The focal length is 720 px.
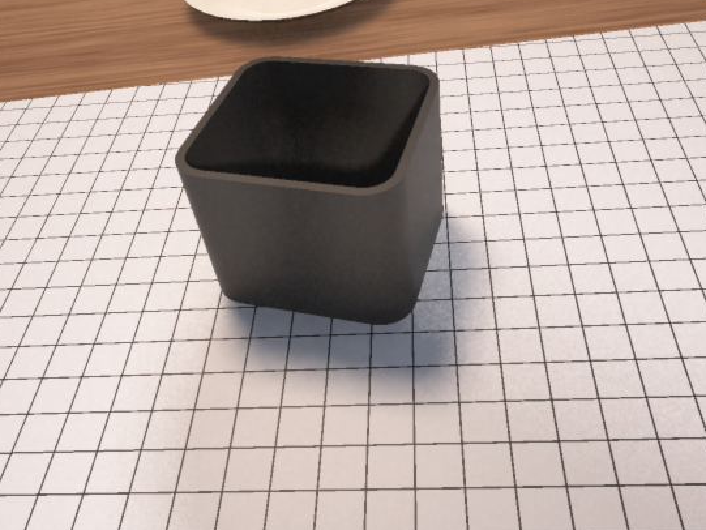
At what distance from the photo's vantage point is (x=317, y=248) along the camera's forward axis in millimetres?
309

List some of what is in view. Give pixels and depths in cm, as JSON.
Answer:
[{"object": "bin", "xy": [313, 223], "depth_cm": 29.8}]

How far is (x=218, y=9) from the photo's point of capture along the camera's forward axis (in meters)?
0.548

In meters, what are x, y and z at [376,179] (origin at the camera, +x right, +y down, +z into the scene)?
(0.013, -0.047, 0.395)

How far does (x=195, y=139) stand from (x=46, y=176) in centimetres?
17.7

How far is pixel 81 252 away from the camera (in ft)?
1.297

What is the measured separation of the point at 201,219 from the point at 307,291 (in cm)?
5.8

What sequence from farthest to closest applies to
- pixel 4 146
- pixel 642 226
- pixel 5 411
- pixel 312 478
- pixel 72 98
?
1. pixel 72 98
2. pixel 4 146
3. pixel 642 226
4. pixel 5 411
5. pixel 312 478

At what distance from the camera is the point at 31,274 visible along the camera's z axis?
38.7 cm

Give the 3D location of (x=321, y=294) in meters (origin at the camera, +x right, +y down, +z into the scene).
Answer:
(-0.014, 0.013, 0.332)

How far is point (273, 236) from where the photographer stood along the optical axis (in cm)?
31.2

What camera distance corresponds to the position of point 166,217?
1.339ft

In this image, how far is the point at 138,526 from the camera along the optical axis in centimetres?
28.2

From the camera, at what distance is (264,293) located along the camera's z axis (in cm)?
34.4

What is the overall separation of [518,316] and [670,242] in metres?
0.090

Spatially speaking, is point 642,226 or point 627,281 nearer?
point 627,281

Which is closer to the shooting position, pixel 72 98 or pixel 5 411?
pixel 5 411

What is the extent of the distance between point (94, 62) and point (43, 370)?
28.9 cm
